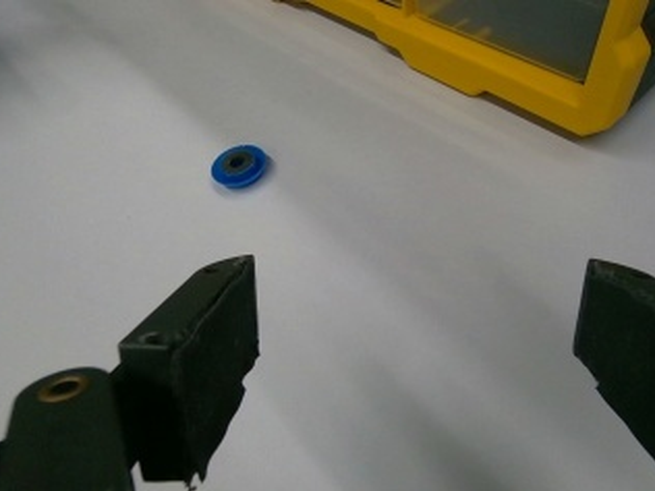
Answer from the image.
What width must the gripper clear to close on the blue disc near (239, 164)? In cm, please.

2.9cm

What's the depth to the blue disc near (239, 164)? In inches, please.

9.6in

